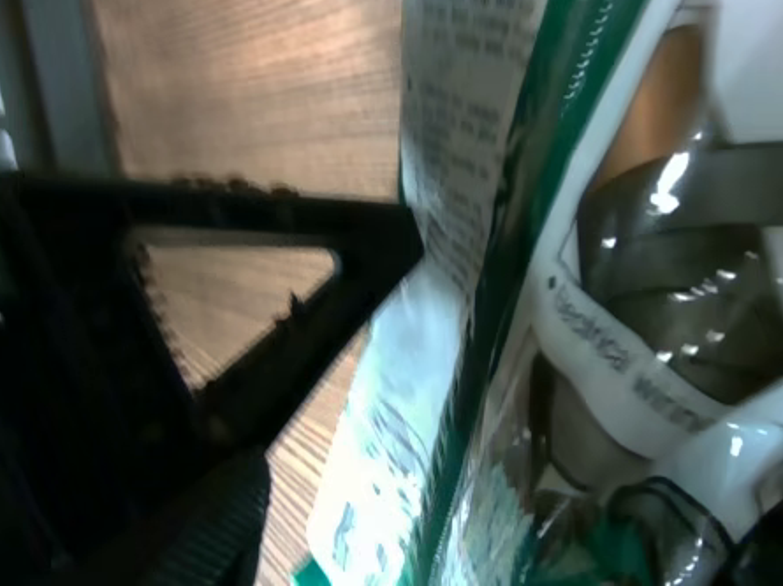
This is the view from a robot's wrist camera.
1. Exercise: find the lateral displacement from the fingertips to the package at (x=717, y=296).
Right by 0.036 metres
